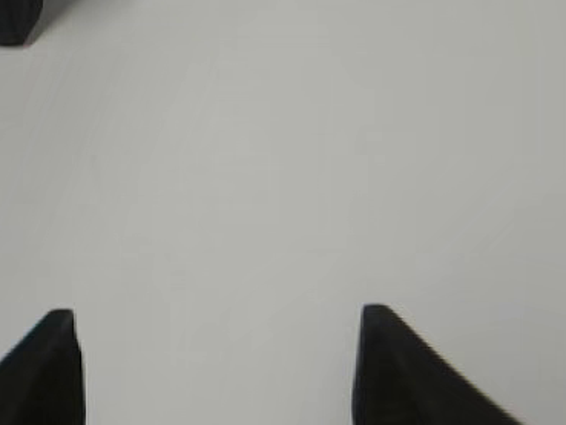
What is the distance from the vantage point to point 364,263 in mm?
397

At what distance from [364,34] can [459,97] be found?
74 mm

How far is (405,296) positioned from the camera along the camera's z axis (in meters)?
0.388

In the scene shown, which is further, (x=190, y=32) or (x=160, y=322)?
(x=190, y=32)

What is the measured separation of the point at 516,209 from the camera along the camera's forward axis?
428 mm

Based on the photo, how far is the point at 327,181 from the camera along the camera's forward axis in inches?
16.67

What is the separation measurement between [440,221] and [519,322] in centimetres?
6.6

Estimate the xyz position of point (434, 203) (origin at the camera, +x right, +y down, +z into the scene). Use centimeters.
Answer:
(8.3, -0.5, 42.4)

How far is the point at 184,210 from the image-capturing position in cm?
40.2

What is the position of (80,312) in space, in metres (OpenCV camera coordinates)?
(-0.099, 0.049, 0.362)

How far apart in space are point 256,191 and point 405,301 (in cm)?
9.9

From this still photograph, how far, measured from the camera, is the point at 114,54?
46.0 centimetres

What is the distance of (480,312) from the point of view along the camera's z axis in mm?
388

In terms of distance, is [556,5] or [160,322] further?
[556,5]

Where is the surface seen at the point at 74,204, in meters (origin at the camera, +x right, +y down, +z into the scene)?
(-0.112, -0.004, 0.395)

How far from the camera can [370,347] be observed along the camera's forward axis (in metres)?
0.107

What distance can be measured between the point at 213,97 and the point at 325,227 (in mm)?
110

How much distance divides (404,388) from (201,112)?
36.3 centimetres

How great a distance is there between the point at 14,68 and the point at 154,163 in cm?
11.2

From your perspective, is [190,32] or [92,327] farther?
[190,32]

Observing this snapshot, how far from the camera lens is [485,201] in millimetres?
428
